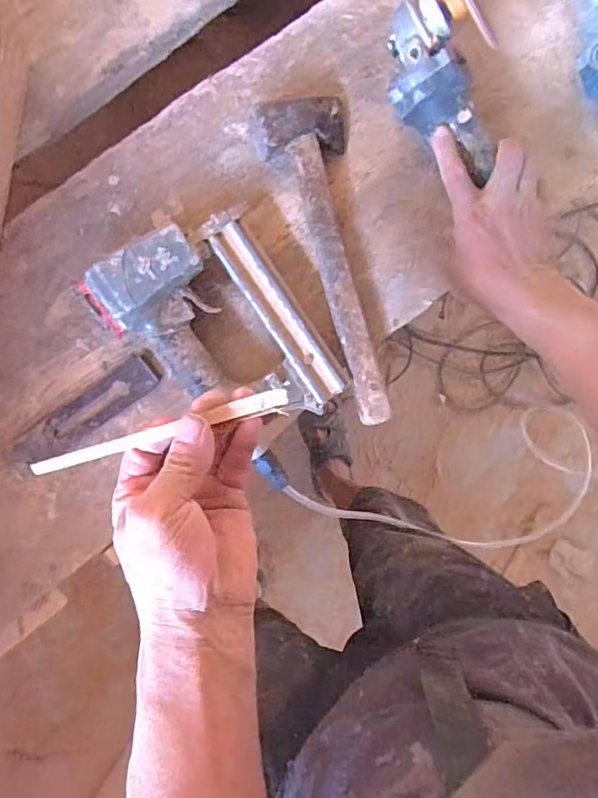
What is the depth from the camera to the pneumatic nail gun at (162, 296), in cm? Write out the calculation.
Edge pixels: (211, 219), (331, 399)
Actual span across the line of sight ≈ 20.6 cm
Span in pixels = √((331 - 211)² + (399 - 219)²) = 216 px
Focal length ≈ 530 px
Distance from the camera = focal length · actual span / span in pixels = 530 · 20.6 / 216 = 50.5 cm
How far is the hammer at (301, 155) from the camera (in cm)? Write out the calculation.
Edge pixels: (311, 96), (362, 424)
Actual span across the line of sight ≈ 32.3 cm
Span in pixels = √((362 - 311)² + (424 - 96)²) = 332 px
Distance from the camera = focal length · actual span / span in pixels = 530 · 32.3 / 332 = 51.6 cm
